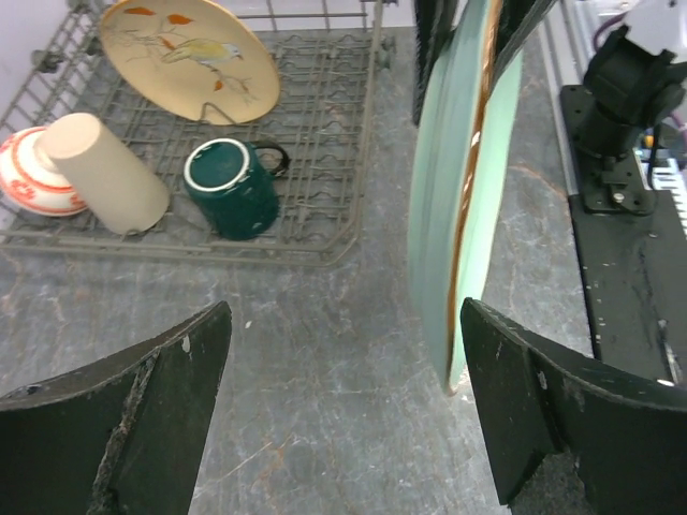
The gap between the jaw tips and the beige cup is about 39.7 cm.
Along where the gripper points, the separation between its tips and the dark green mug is 24.2 cm.
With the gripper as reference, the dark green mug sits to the left.
